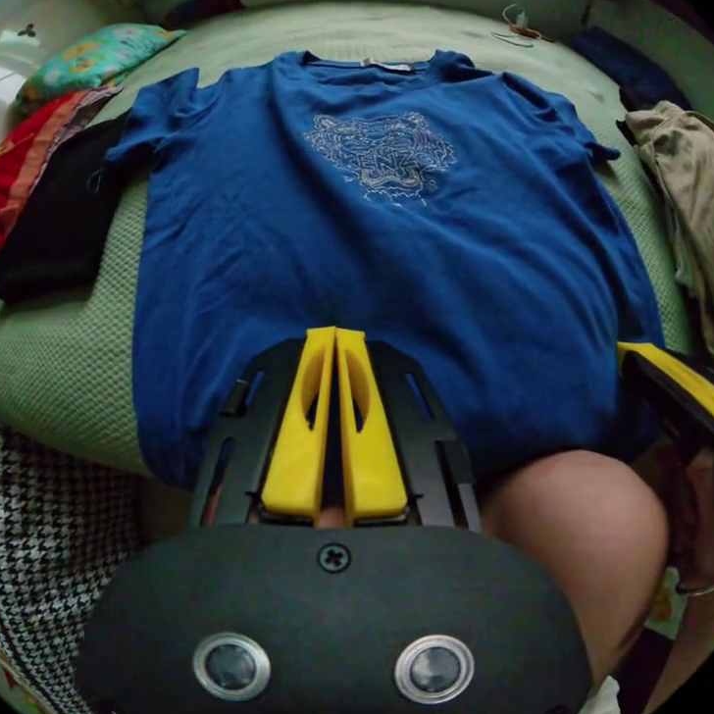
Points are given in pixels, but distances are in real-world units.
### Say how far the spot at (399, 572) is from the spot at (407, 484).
Approx. 2.6 centimeters.

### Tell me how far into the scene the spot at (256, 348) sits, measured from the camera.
Approx. 16.0 centimeters.

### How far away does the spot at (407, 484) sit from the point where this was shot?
Approx. 6.9 centimeters.

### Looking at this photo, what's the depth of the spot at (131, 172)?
Approx. 19.2 centimeters.

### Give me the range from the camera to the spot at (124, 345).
Approx. 17.1 centimeters.

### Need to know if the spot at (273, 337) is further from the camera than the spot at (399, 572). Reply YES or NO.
YES.

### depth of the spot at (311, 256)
Approx. 17.2 centimeters.

